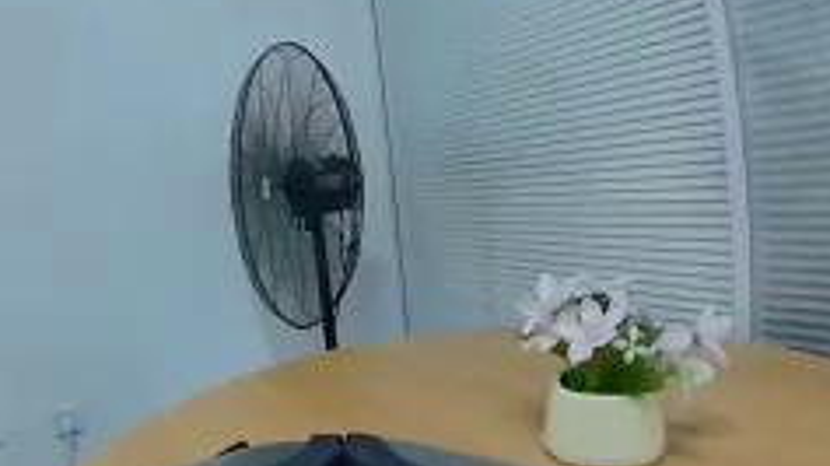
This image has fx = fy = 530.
Which of these two is further from the camera: the fan seen at x=299, y=176, the flowerpot seen at x=586, y=429? Reply in plain English.
Answer:
Between the fan seen at x=299, y=176 and the flowerpot seen at x=586, y=429, the object deeper in the scene is the fan.
Would a ruler show the fan seen at x=299, y=176 as wider than 72 centimetres? Return a boolean.
Answer:
false
What's the length of the vector from the fan seen at x=299, y=176 to the flowerpot seen at x=586, y=429? Reply in plain English.
Answer:
From the fan seen at x=299, y=176 to the flowerpot seen at x=586, y=429 it is 105.9 centimetres.
Longest side of the fan seen at x=299, y=176 — how long? Reply in plain English.
Answer:
The estimated length of the fan seen at x=299, y=176 is 80.6 centimetres.
